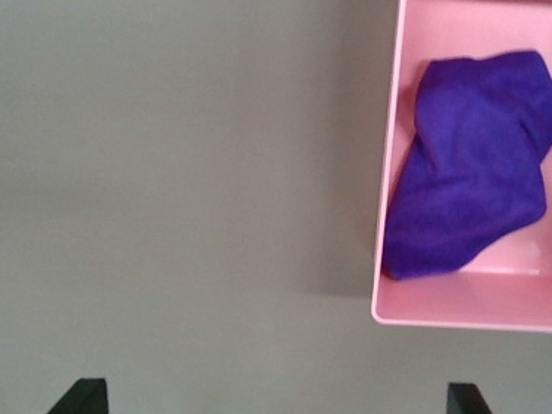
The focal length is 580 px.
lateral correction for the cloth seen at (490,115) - right
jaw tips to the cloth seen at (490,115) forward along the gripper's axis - 40.4 centimeters
